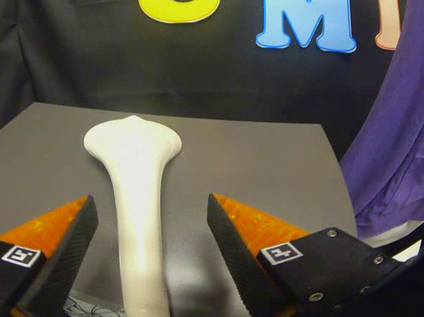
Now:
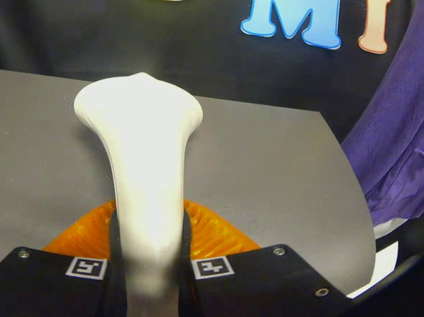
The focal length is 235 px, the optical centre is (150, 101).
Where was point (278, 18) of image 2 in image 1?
[291, 28]
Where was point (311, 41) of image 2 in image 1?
[326, 47]
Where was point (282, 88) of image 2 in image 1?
[304, 96]
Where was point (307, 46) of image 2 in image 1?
[323, 53]
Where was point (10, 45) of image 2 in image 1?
[44, 75]
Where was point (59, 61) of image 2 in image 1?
[91, 87]
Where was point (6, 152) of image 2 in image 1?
[46, 171]
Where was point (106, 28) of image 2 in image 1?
[131, 54]
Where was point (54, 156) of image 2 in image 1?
[85, 173]
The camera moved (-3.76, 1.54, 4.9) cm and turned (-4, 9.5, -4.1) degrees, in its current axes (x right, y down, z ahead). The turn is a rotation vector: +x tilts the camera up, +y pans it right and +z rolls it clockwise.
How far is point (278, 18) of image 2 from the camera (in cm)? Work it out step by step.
Same point in image 1: (291, 28)
Lens distortion: too large to triangulate
Estimated depth ≈ 58.7 cm
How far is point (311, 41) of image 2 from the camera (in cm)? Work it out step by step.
Same point in image 1: (326, 47)
Lens distortion: too large to triangulate
Estimated depth ≈ 59.0 cm
